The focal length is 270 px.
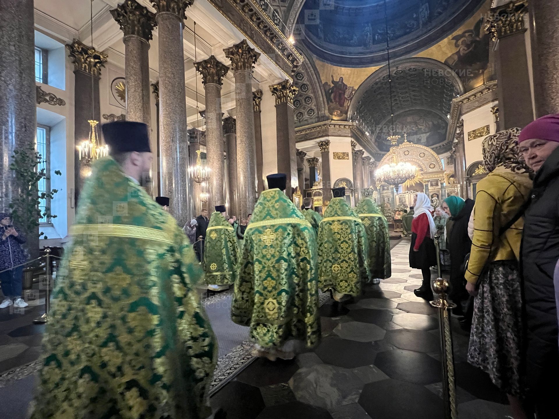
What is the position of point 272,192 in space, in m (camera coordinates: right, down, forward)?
(-0.07, -0.19, 2.88)

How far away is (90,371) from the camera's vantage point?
1.25 meters

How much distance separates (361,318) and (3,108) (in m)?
6.99

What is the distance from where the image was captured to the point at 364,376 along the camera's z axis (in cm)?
250

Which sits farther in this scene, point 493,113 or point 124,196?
point 493,113

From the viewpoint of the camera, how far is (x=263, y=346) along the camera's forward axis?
262 centimetres

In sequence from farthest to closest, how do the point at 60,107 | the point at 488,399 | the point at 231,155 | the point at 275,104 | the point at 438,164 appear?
the point at 438,164 > the point at 231,155 > the point at 275,104 > the point at 60,107 > the point at 488,399

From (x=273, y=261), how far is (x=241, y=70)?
29.3ft

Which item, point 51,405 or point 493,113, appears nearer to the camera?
point 51,405

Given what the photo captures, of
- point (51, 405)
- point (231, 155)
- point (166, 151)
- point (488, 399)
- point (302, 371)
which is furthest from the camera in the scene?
point (231, 155)

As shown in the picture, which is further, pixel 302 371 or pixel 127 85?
pixel 127 85

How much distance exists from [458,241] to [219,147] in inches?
307

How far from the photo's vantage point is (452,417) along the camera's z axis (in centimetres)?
148

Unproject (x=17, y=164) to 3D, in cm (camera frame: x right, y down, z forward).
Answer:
(-472, -80, 483)

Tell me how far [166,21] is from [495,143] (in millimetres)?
7537

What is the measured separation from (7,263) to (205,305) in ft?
11.4

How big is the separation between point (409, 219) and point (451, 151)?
693 inches

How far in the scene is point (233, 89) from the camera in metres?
13.8

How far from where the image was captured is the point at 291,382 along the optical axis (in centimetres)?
243

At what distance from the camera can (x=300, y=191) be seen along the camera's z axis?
14828mm

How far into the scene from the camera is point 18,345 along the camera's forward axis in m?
3.38

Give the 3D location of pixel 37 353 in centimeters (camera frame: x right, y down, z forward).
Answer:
(-284, 169, 315)

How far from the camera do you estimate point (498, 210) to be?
1.83m
